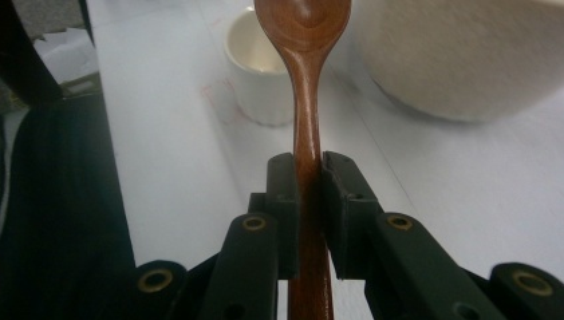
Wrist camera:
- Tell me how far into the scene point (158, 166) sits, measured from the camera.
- approx. 22.9cm
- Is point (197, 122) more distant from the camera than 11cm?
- yes
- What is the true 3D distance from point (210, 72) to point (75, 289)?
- approx. 25.2cm
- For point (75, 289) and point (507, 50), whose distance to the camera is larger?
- point (75, 289)
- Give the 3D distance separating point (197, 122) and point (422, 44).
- approx. 17.6cm
